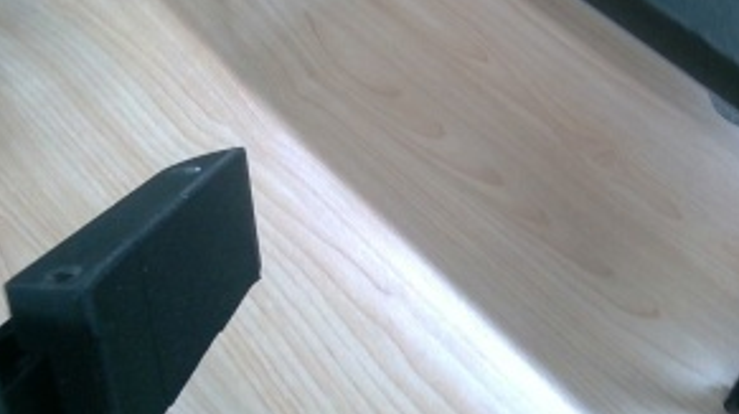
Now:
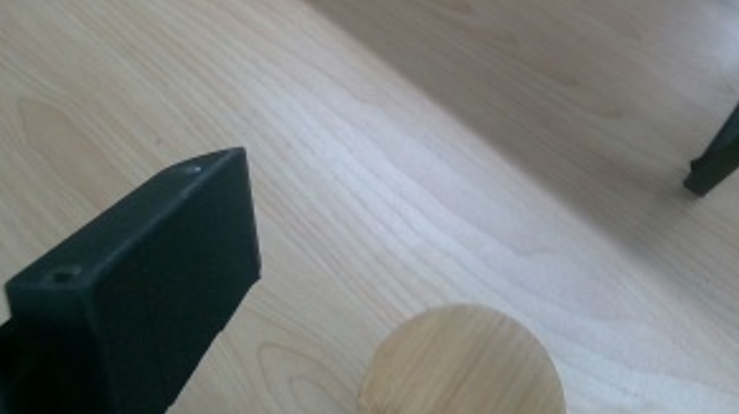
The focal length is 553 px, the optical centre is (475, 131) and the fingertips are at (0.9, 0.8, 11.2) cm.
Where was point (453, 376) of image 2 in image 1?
out of view
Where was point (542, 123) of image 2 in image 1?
[572, 323]
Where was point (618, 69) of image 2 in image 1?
[655, 257]
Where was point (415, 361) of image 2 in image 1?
out of view
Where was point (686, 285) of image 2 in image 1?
out of view
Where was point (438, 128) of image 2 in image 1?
[462, 328]
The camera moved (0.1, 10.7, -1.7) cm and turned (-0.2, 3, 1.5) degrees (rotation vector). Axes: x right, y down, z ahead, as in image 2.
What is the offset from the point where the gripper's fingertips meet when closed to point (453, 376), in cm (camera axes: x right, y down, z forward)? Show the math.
In image 1: out of view, so can't triangulate
Depth by eye ≈ 17.4 cm
Right of the camera = (x - centre x) × depth / focal length = (453 - 475) × 17.4 / 553 = -0.7 cm
Down from the camera = (y - centre y) × depth / focal length = (376 - 131) × 17.4 / 553 = 7.7 cm
From the fingertips = (right, down, depth) - fingertips = (-0.7, 7.7, 17.4) - (0.9, 0.8, 11.2) = (-1.6, 6.9, 6.2) cm
Between the fingers? no
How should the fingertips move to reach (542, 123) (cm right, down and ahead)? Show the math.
In image 1: (572, 323)
Lens distortion: small
Without the rotation = (572, 323) rotated by (0.2, -3, -1.5) degrees = (547, 317)
Parallax in y = 317 - 123 = 194 px
Pixels from centre = 317 - 131 = 186 px
Depth = (focal length × move down - pixels from centre × move ahead) / parallax = (553 × 10.7 - 186 × (-1.7)) / 194 = (5917.1 - (-316.2)) / 194 = 6233.3 / 194 = 32.1 cm
Right of the camera = (x - centre x) × depth / focal length = (542 - 475) × 32.1 / 553 = 3.9 cm
Down from the camera = (y - centre y) × depth / focal length = (123 - 131) × 32.1 / 553 = -0.5 cm
From the fingertips = (right, down, depth) - fingertips = (3.9, -0.5, 32.1) - (0.9, 0.8, 11.2) = (3.0, -1.3, 20.9) cm
Between the fingers? no
